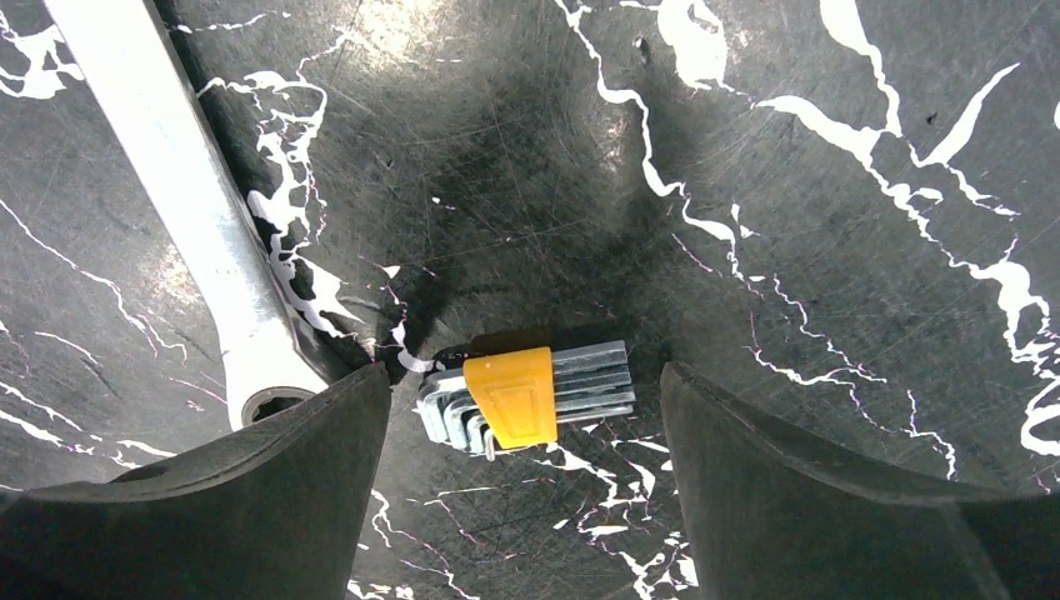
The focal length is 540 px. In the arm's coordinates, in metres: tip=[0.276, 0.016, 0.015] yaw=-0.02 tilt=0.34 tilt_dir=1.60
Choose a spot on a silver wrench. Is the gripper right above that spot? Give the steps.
Silver wrench: at (281, 368)
Spot straight below the gripper: (524, 374)
Offset right in the picture ≈ -0.062 m
Offset up in the picture ≈ 0.010 m
Picture right, in the arm's axes = (cos(yaw), sin(yaw)) = (cos(-0.02), sin(-0.02)) = (1.000, -0.020)
Picture up, in the arm's axes = (-sin(yaw), cos(yaw)) = (0.020, 1.000)
Move = offset right × picture right + offset up × picture up = -0.062 × (1.000, -0.020) + 0.010 × (0.020, 1.000) = (-0.062, 0.011) m
Goal = tip + move = (0.276, 0.016) + (-0.062, 0.011) = (0.214, 0.027) m
Distance to move = √((-0.062)² + 0.011²) = 0.063 m
Lined up (within 0.02 m)? 0.063 ≥ 0.02, so no
